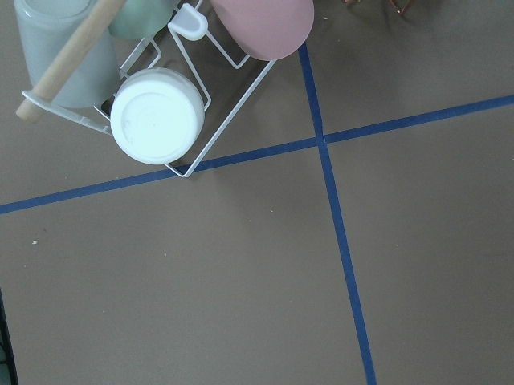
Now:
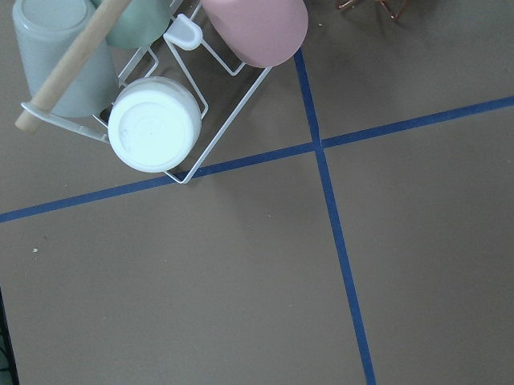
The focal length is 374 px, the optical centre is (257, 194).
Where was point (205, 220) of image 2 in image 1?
[206, 214]
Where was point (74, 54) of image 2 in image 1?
[76, 43]
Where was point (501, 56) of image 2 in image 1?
[508, 53]
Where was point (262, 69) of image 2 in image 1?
[266, 62]
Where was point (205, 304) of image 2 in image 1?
[205, 299]
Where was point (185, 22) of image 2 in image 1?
[191, 12]
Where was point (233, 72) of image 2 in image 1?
[237, 65]
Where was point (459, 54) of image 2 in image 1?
[466, 51]
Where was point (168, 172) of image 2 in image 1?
[169, 165]
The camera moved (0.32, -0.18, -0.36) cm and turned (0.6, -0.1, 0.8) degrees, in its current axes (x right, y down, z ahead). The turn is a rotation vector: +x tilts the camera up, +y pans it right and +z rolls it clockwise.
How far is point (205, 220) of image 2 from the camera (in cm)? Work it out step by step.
Same point in image 1: (206, 214)
Lens distortion: small
With the camera's turn undone = (206, 214) rotated by (-0.6, 0.1, -0.8) degrees = (207, 219)
Shift in x = 207 - 205 = 2 px, too small to triangulate
Depth by eye ≈ 41.6 cm
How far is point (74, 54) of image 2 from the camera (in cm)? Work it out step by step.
Same point in image 1: (76, 43)
Lens distortion: small
With the camera's turn undone = (76, 43) rotated by (-0.6, 0.1, -0.8) degrees = (75, 50)
Shift in y = 50 - 54 = -4 px, too small to triangulate
Depth by eye ≈ 24.7 cm
